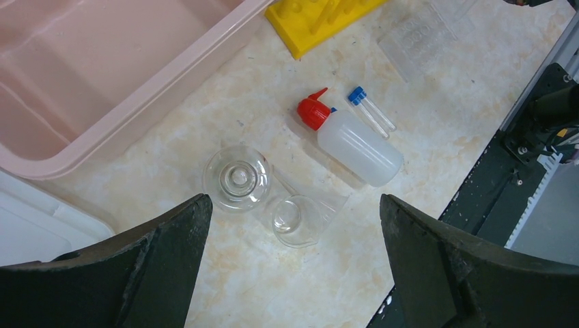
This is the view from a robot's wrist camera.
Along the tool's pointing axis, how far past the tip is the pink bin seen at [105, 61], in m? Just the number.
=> 0.238
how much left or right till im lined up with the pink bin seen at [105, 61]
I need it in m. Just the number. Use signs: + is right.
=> -0.227
